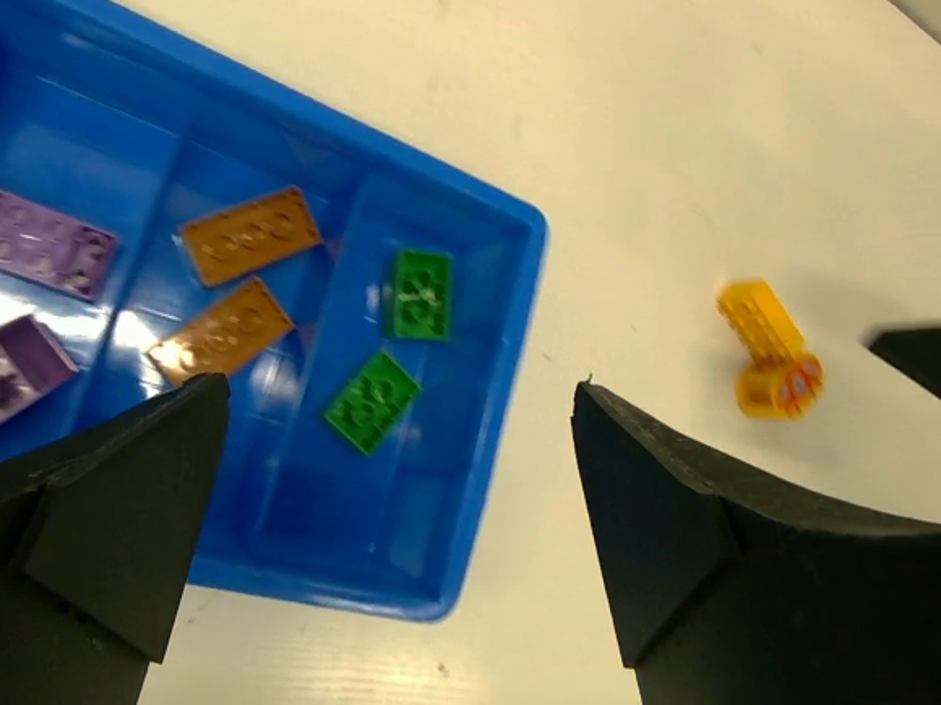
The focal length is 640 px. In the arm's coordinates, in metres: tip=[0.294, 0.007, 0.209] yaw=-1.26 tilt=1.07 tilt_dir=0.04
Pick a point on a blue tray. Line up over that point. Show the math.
Blue tray: pixel (70, 104)
Where the gripper would land: (245, 397)
Offset right in the image ~ -0.087 m
Offset up in the image ~ 0.135 m
Image right, in the arm's axes = (cos(yaw), sin(yaw)) = (cos(-1.26), sin(-1.26)) = (0.306, -0.952)
Image up, in the arm's axes = (-sin(yaw), cos(yaw)) = (0.952, 0.306)
Move = offset right * image right + offset up * image up = -0.087 * (0.306, -0.952) + 0.135 * (0.952, 0.306) = (0.102, 0.124) m
Target = tip + move = (0.294, 0.007) + (0.102, 0.124) = (0.396, 0.131) m
Distance to move = sqrt(0.102**2 + 0.124**2) = 0.161 m
Lined up before the move (within 0.02 m)? 0.161 >= 0.02, so no
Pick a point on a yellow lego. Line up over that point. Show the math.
Yellow lego: pixel (748, 303)
Where the gripper would land: (245, 397)
Offset right in the image ~ 0.352 m
Offset up in the image ~ 0.071 m
Image right, in the arm's axes = (cos(yaw), sin(yaw)) = (cos(-1.26), sin(-1.26)) = (0.306, -0.952)
Image up, in the arm's axes = (-sin(yaw), cos(yaw)) = (0.952, 0.306)
Move = offset right * image right + offset up * image up = 0.352 * (0.306, -0.952) + 0.071 * (0.952, 0.306) = (0.175, -0.313) m
Target = tip + move = (0.294, 0.007) + (0.175, -0.313) = (0.469, -0.306) m
Distance to move = sqrt(0.175**2 + (-0.313)**2) = 0.359 m
Lined up before the move (within 0.02 m)? 0.359 >= 0.02, so no
